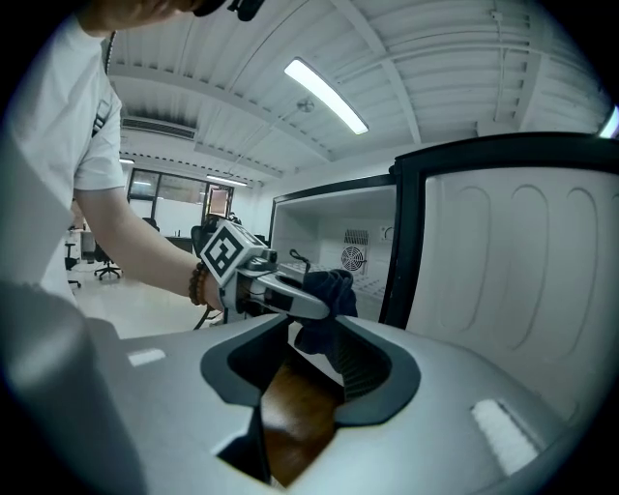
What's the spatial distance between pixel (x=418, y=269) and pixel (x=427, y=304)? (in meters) 0.04 metres
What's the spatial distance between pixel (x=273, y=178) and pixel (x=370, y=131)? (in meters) 3.23 metres
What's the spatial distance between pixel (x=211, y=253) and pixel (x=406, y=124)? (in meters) 2.66 metres
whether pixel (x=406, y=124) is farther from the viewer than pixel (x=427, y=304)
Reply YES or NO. YES
